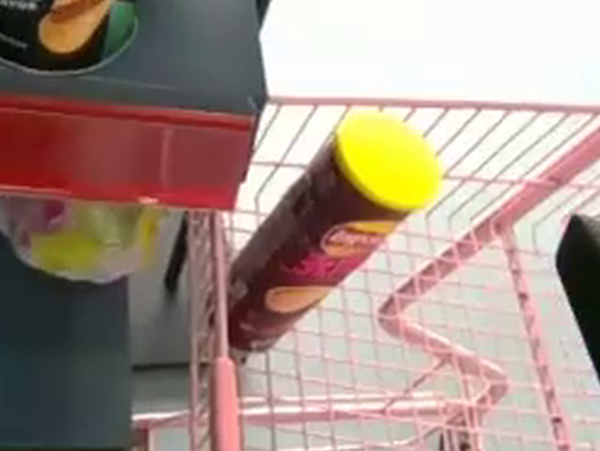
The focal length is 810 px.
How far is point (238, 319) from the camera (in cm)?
55.1
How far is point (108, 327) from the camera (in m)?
0.684
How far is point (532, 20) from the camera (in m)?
2.091
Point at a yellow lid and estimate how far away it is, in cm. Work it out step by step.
Position in the image: (388, 160)
Opposite edges: (346, 119), (429, 203)
Span in pixels = √((429 - 346)² + (203 - 119)²) = 118 px
True span ≈ 6.5 cm
Depth = focal length · true span / span in pixels = 810 · 6.5 / 118 = 44.6 cm
